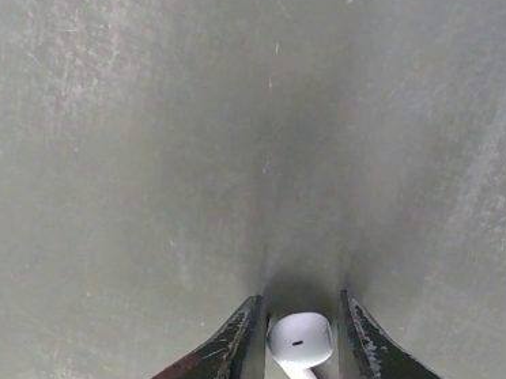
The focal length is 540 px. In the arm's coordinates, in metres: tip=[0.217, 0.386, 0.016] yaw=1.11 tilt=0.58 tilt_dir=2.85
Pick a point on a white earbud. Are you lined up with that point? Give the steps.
White earbud: pixel (298, 341)
Going straight down, the gripper lands at: (302, 306)
Offset right in the image ≈ 0.000 m
Offset up in the image ≈ -0.008 m
Image right, in the arm's axes = (cos(yaw), sin(yaw)) = (cos(1.11), sin(1.11)) = (0.445, 0.896)
Image up, in the arm's axes = (-sin(yaw), cos(yaw)) = (-0.896, 0.445)
Move = offset right × image right + offset up × image up = 0.000 × (0.445, 0.896) + (-0.008) × (-0.896, 0.445) = (0.007, -0.004) m
Goal = tip + move = (0.217, 0.386) + (0.007, -0.004) = (0.224, 0.382) m
Distance to move = √(0.007² + (-0.004)²) = 0.008 m
Lined up (within 0.02 m)? 0.008 < 0.02, so yes
